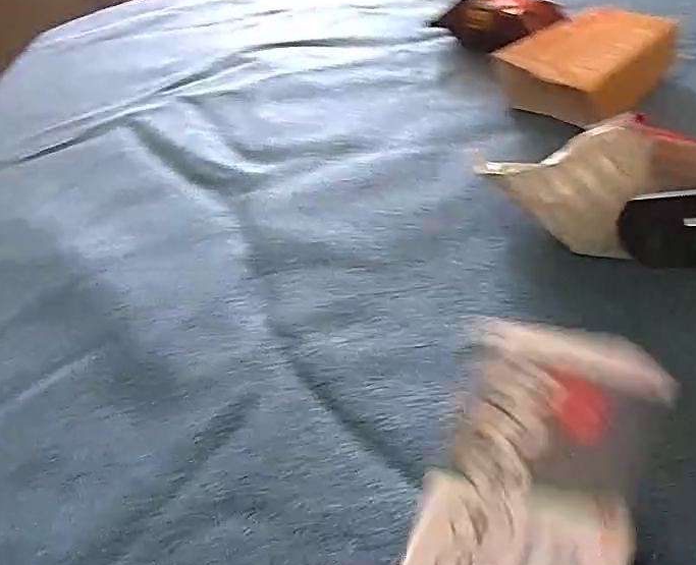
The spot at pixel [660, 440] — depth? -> 0.134 m.
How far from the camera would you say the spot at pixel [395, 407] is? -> 0.153 m.
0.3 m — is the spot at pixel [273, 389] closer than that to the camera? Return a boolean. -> True
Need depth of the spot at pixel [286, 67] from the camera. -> 0.323 m.
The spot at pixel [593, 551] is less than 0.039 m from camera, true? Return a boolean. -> False
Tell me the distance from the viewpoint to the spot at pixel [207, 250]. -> 0.211 m.
